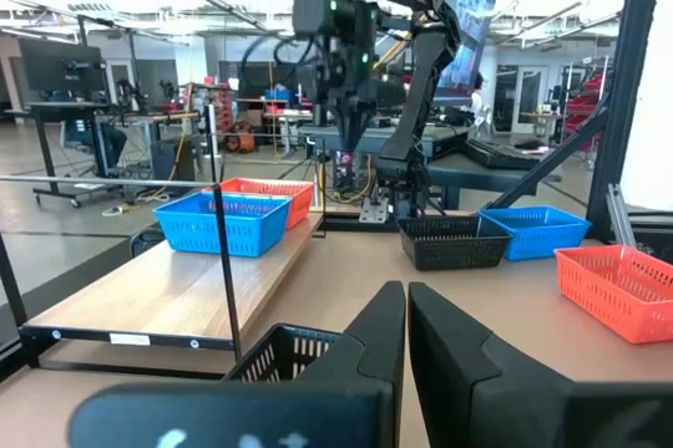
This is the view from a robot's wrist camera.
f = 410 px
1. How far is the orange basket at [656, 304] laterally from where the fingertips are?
Right 0.296 m
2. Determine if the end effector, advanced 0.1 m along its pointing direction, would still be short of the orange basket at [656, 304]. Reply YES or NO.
YES
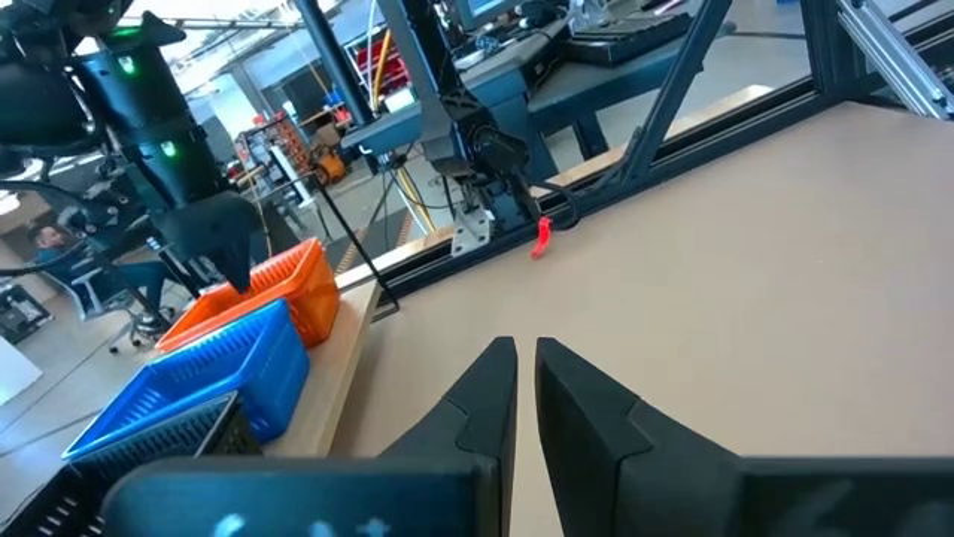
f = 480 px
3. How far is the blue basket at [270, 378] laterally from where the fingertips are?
Left 0.171 m
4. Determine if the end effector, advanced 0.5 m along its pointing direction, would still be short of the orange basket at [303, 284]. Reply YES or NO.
NO
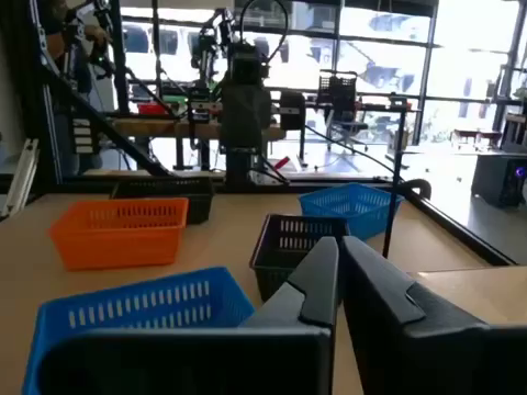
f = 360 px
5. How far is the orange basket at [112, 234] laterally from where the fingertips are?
Left 0.255 m
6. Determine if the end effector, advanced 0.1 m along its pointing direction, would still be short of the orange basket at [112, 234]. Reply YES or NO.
YES
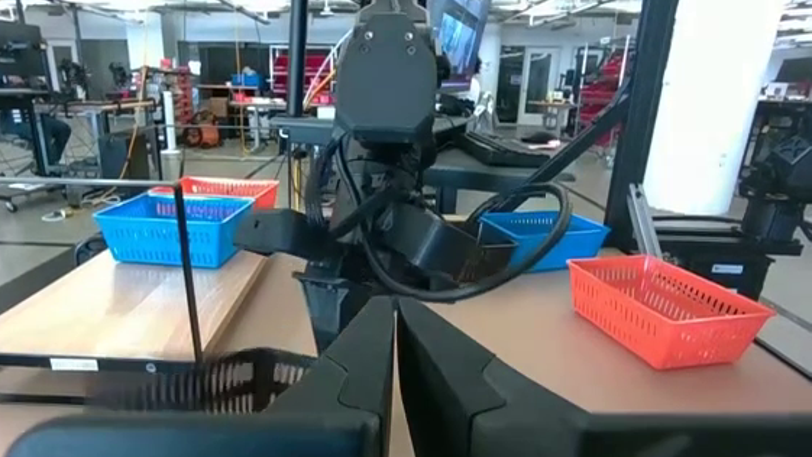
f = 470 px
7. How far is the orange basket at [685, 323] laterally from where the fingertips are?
Right 0.296 m
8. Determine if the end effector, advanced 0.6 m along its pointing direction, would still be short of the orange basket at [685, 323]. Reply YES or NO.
NO
